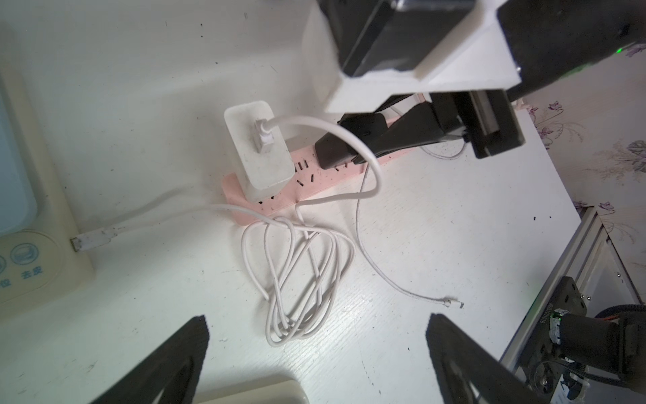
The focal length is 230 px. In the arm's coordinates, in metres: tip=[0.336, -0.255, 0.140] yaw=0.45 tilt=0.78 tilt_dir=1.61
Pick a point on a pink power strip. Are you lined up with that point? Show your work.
Pink power strip: pixel (313, 180)
Spot straight below the gripper: (268, 288)
Offset right in the picture ≈ 0.034 m
Offset up in the picture ≈ 0.096 m
Picture right, in the arm's axes = (cos(yaw), sin(yaw)) = (cos(0.45), sin(0.45)) = (0.900, 0.435)
Picture up, in the arm's axes = (-sin(yaw), cos(yaw)) = (-0.435, 0.900)
Move = offset right × picture right + offset up × picture up = 0.034 × (0.900, 0.435) + 0.096 × (-0.435, 0.900) = (-0.011, 0.101) m
New position = tip + move = (0.336, -0.255) + (-0.011, 0.101) = (0.325, -0.154) m
Distance to move = √((-0.011)² + 0.101²) = 0.102 m
Lined up (within 0.02 m)? 0.102 ≥ 0.02, so no
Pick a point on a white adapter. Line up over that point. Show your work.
White adapter: pixel (261, 159)
Spot straight below the gripper: (268, 288)
Offset right in the picture ≈ -0.022 m
Offset up in the picture ≈ 0.085 m
Picture right, in the arm's axes = (cos(yaw), sin(yaw)) = (cos(0.45), sin(0.45)) = (0.900, 0.435)
Picture up, in the arm's axes = (-sin(yaw), cos(yaw)) = (-0.435, 0.900)
Move = offset right × picture right + offset up × picture up = -0.022 × (0.900, 0.435) + 0.085 × (-0.435, 0.900) = (-0.057, 0.067) m
New position = tip + move = (0.336, -0.255) + (-0.057, 0.067) = (0.279, -0.188) m
Distance to move = √((-0.057)² + 0.067²) = 0.088 m
Lined up before moving (within 0.02 m)? 0.088 ≥ 0.02, so no
